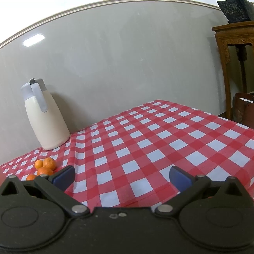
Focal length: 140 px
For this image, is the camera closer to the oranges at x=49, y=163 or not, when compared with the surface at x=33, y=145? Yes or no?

Yes.

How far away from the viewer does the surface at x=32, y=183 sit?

I'd estimate 0.075 meters.

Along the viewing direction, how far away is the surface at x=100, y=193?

Roughly 0.236 meters.

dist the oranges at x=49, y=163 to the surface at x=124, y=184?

That's roughly 0.222 meters.

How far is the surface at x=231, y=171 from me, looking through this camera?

Around 0.176 meters.

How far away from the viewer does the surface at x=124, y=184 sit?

The camera is 0.241 meters from the surface at x=124, y=184.

